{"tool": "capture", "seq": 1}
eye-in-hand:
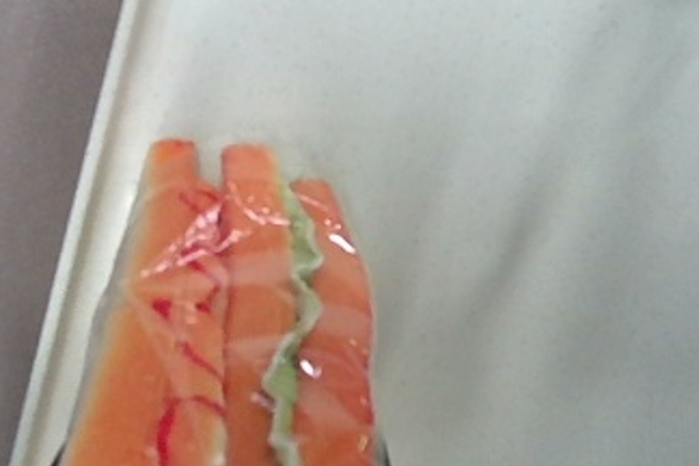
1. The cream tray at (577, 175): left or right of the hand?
right
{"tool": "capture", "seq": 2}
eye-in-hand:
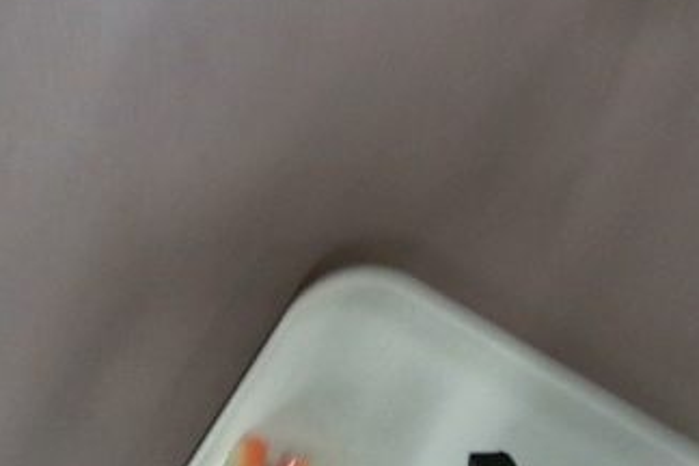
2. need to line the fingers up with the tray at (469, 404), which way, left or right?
right
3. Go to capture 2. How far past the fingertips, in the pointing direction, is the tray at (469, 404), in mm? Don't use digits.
one hundred sixty-five millimetres
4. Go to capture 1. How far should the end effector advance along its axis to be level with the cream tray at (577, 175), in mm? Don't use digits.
sixty-seven millimetres
